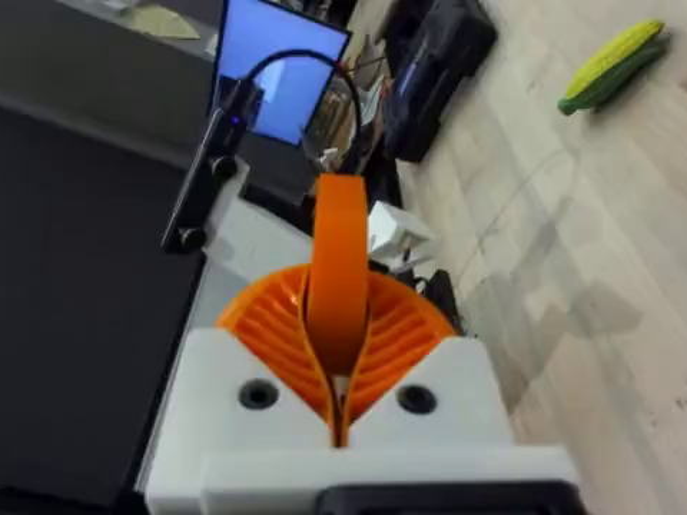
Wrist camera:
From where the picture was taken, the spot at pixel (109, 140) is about 3.1 meters away.
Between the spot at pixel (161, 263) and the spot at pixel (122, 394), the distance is 0.8 meters.
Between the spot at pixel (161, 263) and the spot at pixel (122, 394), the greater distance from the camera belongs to the spot at pixel (161, 263).
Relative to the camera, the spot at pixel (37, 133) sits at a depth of 2.8 meters.
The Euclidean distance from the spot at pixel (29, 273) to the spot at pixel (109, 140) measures 1.1 meters.
